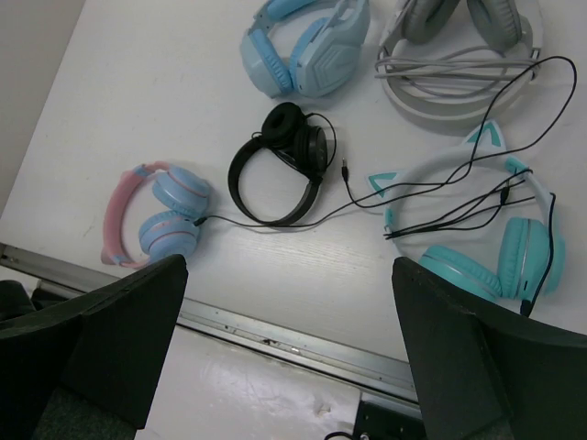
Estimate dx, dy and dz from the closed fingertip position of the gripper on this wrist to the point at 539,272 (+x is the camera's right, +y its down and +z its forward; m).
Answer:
(0.237, 0.035, 0.197)

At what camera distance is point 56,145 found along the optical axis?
0.745 metres

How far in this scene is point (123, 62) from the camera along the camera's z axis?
2.418 feet

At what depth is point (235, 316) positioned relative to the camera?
516 millimetres

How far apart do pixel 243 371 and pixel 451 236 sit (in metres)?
0.324

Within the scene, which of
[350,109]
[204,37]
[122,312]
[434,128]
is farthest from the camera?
[204,37]

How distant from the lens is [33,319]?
0.269ft

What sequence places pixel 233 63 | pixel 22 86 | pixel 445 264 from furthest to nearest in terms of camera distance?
pixel 22 86, pixel 233 63, pixel 445 264

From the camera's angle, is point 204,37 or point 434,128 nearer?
point 434,128

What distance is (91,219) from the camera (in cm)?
66.0

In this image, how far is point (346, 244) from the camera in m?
0.484

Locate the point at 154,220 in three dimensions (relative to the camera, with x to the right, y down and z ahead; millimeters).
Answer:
(-210, 4, 512)

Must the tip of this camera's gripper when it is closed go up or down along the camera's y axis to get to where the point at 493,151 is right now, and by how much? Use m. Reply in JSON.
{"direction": "up", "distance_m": 0.096}

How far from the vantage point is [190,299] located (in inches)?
21.60

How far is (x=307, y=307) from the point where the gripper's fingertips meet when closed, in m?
0.348

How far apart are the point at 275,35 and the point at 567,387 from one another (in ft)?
2.168

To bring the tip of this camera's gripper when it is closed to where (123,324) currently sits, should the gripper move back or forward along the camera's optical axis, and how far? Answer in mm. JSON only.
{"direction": "back", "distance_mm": 51}

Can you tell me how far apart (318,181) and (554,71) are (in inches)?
12.82

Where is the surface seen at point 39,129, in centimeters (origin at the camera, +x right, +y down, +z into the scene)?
(-57.2, -19.2, 77.7)

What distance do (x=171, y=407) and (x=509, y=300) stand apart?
0.461m

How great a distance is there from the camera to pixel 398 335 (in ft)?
1.423

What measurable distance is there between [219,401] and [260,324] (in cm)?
11.7

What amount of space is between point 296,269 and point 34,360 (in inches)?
17.26

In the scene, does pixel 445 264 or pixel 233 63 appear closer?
pixel 445 264

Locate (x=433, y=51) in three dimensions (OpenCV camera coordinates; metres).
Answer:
(0.187, -0.235, 0.507)

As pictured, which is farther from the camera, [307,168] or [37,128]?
[37,128]

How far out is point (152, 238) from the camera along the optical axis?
50.6 cm
